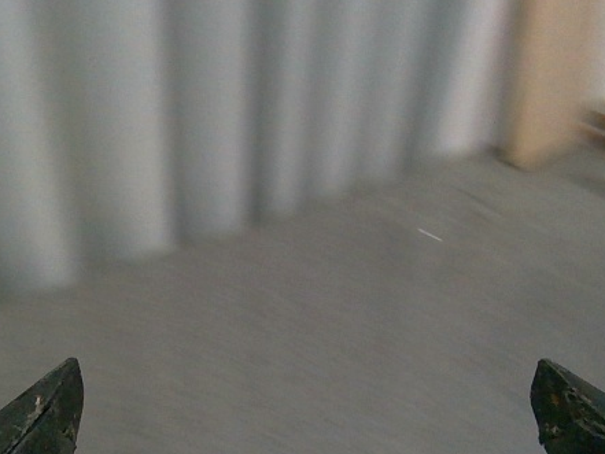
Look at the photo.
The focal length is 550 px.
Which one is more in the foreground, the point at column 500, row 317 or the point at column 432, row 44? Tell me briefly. The point at column 500, row 317 is nearer.
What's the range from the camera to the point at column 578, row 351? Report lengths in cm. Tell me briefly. Somewhere near 59.5 centimeters.
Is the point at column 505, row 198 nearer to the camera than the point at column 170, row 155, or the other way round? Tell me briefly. The point at column 170, row 155 sits closer.
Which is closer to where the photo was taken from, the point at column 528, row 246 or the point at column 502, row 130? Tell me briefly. The point at column 528, row 246, it seems.
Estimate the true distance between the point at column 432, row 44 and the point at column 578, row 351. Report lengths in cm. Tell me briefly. About 50.1 centimeters.
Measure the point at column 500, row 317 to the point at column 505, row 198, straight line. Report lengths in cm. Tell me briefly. I get 37.4 centimeters.
